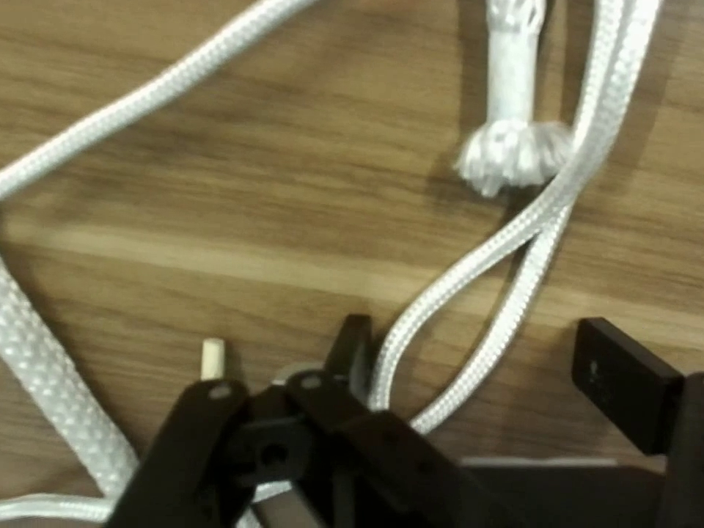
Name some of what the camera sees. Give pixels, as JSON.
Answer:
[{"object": "thick rope", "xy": [14, 323]}, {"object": "thinner doubled rope", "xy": [426, 307]}]

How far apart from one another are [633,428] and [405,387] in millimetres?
65

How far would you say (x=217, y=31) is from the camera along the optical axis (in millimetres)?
136

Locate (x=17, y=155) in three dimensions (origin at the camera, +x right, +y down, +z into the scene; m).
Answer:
(-0.090, -0.029, 0.149)

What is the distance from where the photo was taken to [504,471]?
0.306ft

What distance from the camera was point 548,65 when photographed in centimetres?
13.5

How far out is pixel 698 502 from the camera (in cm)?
7.5

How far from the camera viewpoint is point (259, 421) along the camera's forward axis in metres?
0.112

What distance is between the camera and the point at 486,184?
13.2 centimetres

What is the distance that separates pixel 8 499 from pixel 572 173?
0.209 metres

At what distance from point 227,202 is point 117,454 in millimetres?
91

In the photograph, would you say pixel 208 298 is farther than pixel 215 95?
Yes

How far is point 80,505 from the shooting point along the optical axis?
0.602 feet

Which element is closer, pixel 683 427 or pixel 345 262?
pixel 683 427

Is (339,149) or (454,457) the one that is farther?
(454,457)

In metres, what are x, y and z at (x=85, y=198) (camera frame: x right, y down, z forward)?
(-0.074, -0.018, 0.152)

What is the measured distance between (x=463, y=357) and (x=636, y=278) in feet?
0.183

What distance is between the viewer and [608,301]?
0.512 feet
